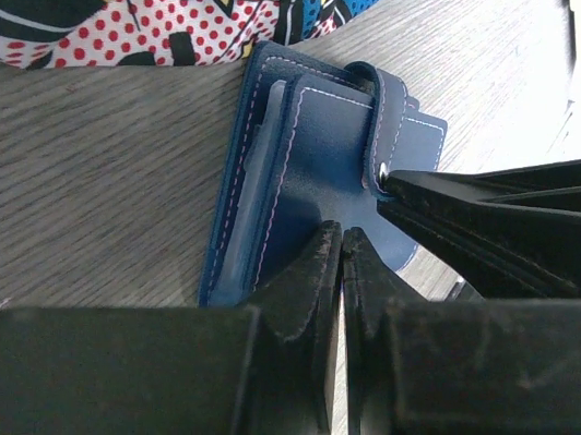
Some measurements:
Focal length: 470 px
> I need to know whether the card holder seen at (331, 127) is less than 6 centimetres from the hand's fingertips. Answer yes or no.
yes
